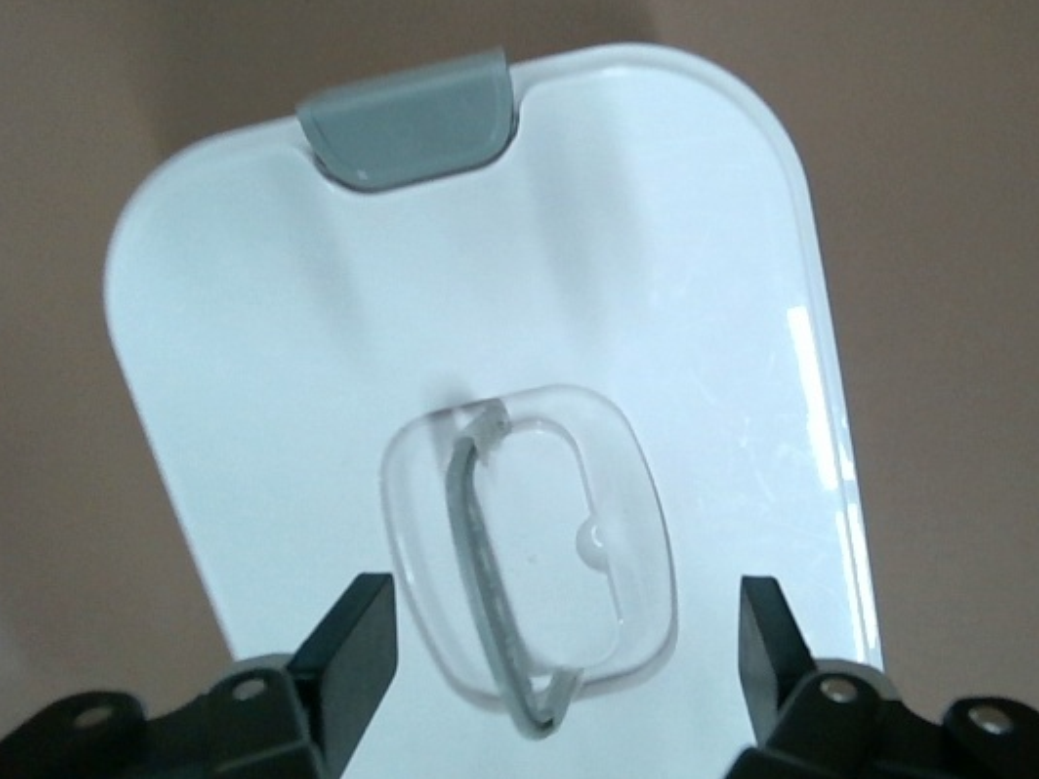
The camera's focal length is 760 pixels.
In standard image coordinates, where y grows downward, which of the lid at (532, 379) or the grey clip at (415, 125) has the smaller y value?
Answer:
the grey clip
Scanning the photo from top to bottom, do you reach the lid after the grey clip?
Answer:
yes
